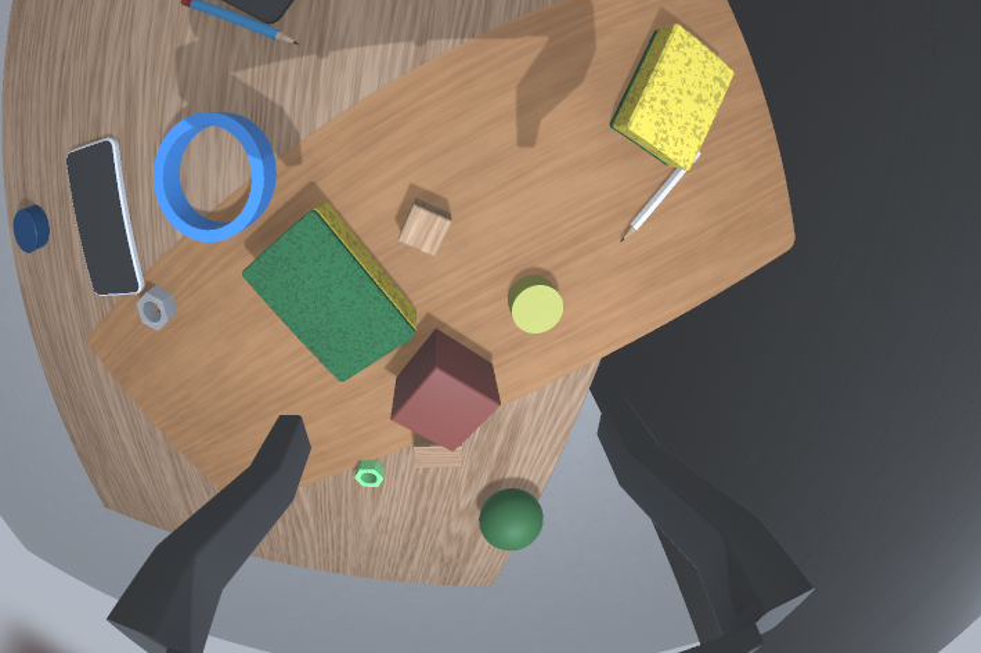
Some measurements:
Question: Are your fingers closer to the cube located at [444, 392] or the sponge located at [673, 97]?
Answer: cube

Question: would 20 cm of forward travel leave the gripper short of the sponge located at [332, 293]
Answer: No

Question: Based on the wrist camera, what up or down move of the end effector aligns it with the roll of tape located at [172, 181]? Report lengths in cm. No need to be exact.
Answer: up by 7

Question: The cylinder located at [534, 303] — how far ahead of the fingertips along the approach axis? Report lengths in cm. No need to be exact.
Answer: 17

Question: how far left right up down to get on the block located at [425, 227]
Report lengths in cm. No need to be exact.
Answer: left by 1 and up by 3

